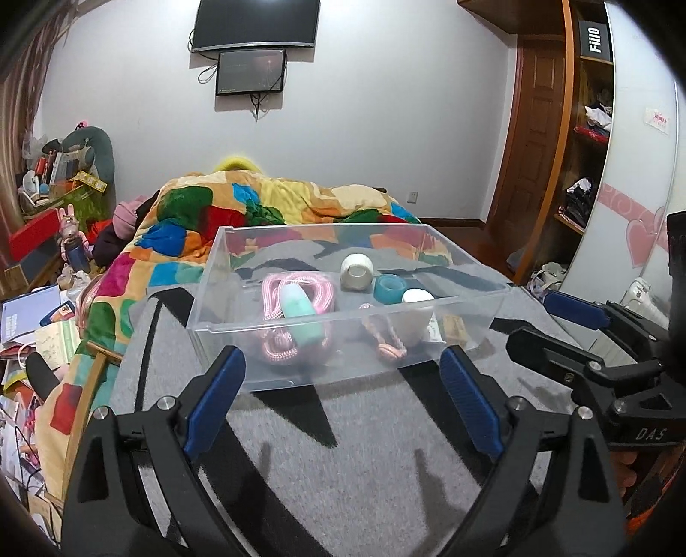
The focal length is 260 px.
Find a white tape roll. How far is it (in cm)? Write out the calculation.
Location: (356, 269)
Opposite edges: (356, 253), (356, 290)
Size in the image = 290 - 253 = 37 px
Physical size: about 4.3 cm
Distance = focal length * physical size / size in the image = 260 * 4.3 / 37 = 30.2 cm
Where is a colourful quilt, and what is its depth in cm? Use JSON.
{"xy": [167, 252], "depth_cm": 51.2}
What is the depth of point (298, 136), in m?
1.48
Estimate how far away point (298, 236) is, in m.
0.28
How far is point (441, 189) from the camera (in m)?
2.03
